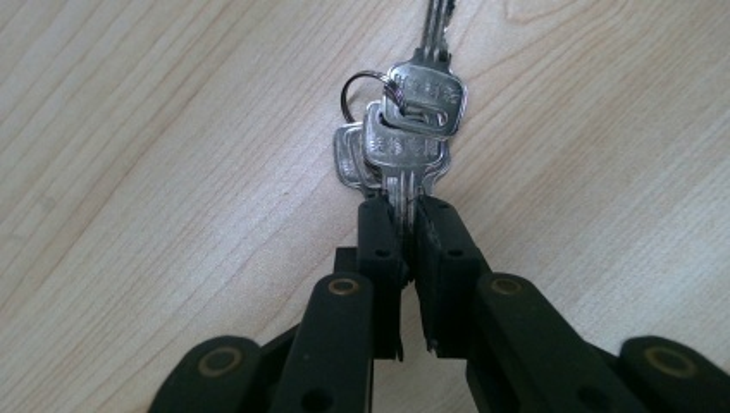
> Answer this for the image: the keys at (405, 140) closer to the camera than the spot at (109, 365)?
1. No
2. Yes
2
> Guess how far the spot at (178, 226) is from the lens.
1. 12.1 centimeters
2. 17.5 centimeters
1
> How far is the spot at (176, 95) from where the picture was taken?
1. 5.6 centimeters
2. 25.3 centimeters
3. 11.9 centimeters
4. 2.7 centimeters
3
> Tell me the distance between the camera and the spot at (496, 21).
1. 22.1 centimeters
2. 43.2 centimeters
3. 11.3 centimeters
3
